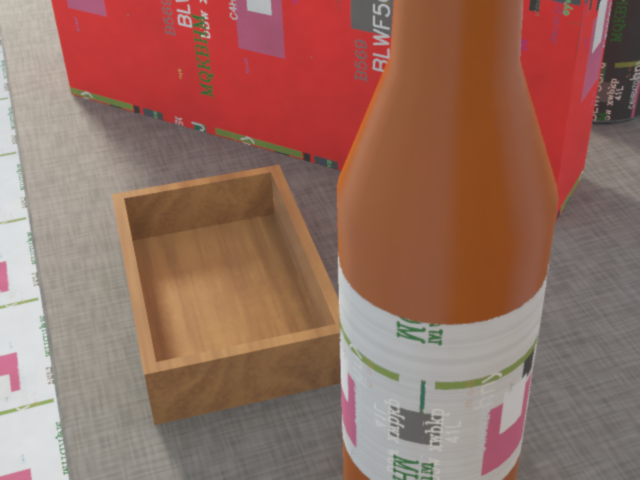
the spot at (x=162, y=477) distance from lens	358 millimetres
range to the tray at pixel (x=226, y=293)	435 millimetres
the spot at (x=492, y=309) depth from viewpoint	251 millimetres
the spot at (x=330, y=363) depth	384 millimetres
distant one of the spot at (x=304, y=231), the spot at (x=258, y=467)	the spot at (x=304, y=231)
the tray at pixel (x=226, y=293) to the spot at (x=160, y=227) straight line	57 millimetres
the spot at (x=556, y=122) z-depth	434 millimetres
